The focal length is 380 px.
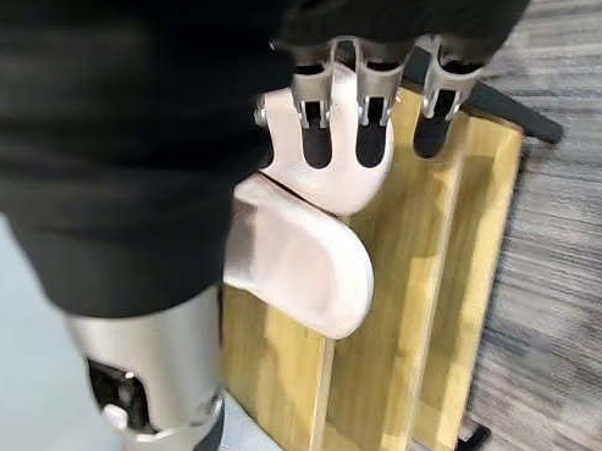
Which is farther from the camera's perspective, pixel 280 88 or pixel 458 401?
pixel 458 401

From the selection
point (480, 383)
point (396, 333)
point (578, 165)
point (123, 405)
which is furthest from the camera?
point (480, 383)

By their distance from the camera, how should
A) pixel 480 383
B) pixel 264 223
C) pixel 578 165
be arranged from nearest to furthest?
pixel 264 223 < pixel 578 165 < pixel 480 383

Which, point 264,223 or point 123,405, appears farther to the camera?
point 264,223

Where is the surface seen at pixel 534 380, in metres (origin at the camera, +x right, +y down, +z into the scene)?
(0.359, 0.240, 0.589)

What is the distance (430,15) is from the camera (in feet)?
0.220

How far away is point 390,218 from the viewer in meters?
0.428

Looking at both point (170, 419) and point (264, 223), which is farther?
point (264, 223)

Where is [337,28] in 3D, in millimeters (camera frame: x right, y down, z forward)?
(6, -34, 67)

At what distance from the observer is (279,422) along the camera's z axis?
1.180 ft

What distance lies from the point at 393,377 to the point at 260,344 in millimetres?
169

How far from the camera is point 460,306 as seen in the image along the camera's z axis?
56.3 cm

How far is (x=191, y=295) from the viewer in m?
0.063

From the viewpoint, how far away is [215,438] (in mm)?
81

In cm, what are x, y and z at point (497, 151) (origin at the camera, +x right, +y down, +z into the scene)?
(26.3, -9.9, 52.3)

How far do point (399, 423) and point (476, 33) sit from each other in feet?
1.479

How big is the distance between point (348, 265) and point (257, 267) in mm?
89

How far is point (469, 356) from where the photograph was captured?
0.568 meters

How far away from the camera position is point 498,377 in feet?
2.047

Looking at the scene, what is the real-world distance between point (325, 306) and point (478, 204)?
0.367m

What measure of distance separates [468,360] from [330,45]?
1.876 feet

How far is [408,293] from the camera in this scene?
0.418 metres
